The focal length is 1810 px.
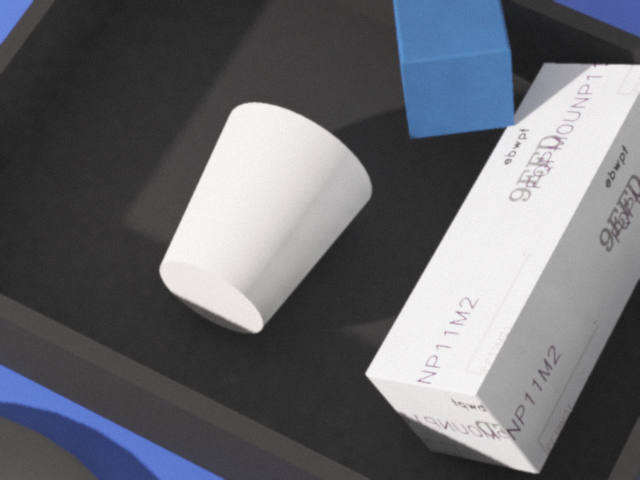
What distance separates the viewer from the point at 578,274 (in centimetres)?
90.0

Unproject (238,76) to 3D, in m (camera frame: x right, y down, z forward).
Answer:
(-0.047, -0.095, 1.048)

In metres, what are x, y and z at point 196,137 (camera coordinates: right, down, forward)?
(-0.070, -0.058, 1.030)

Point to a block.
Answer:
(454, 65)

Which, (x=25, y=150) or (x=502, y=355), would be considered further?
(x=25, y=150)

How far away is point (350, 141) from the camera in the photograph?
102.6 cm

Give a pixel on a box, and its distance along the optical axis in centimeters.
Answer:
[525,276], 88.2 centimeters

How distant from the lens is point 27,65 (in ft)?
3.254

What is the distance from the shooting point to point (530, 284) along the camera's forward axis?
87.6cm

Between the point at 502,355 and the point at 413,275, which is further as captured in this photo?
the point at 413,275

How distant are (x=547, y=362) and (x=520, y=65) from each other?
21.3 cm

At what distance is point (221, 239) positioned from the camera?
91.2 centimetres

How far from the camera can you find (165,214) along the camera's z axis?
3.302ft

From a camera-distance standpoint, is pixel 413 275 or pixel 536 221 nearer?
pixel 536 221

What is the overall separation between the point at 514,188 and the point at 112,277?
22.6 cm

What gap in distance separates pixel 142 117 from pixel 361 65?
0.130 m

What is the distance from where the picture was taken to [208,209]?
0.923m

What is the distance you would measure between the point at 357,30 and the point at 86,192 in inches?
7.35

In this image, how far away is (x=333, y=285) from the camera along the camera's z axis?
98.4 centimetres
